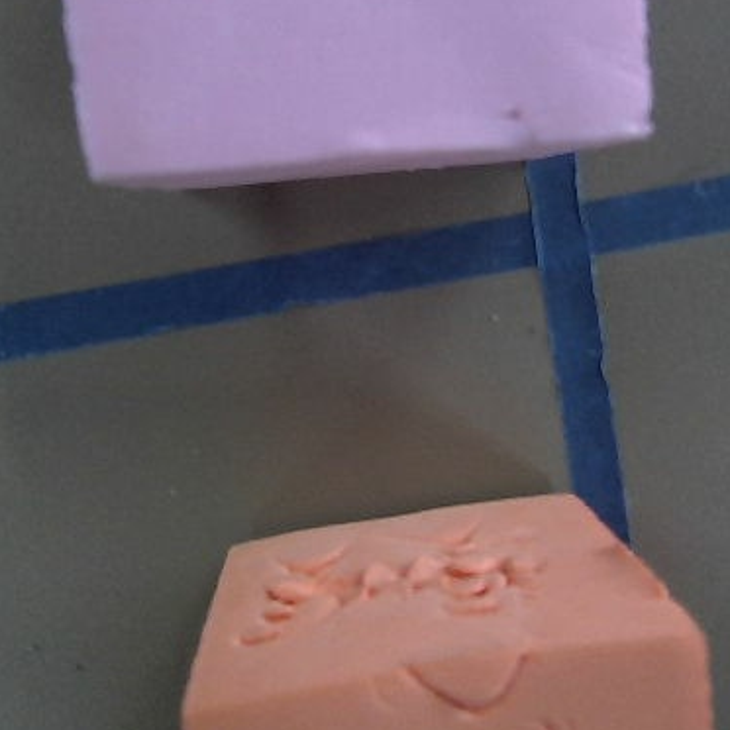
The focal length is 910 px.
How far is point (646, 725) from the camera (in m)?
0.105
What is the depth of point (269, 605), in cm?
12.6
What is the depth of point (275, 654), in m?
0.112
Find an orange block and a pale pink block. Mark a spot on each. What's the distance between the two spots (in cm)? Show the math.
Orange block: pixel (450, 672), depth ≈ 10.4 cm
Pale pink block: pixel (342, 4), depth ≈ 9.5 cm
Difference in the image plane ≈ 7.4 cm
Depth difference = 10.4 - 9.5 = 0.9 cm
Distance = √(difference in the image plane² + depth difference²) = √(7.4² + 0.9²) = 7.5 cm
